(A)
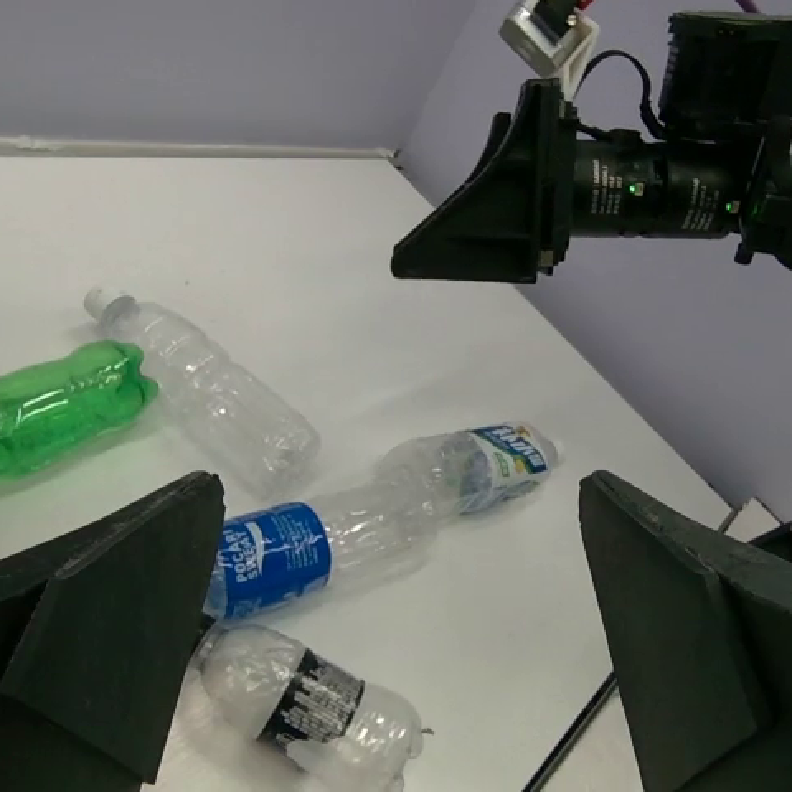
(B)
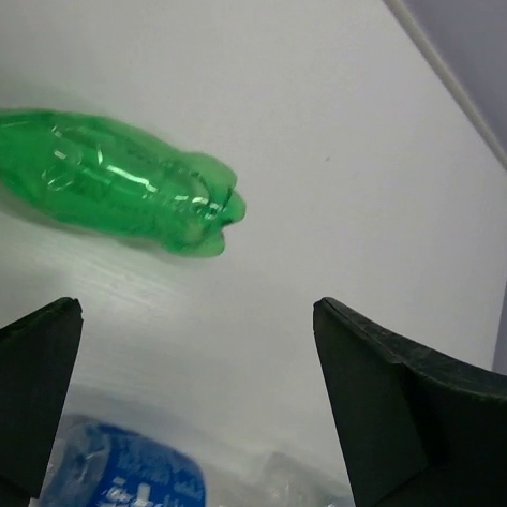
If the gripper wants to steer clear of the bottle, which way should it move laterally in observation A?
right
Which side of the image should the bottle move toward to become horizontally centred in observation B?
right
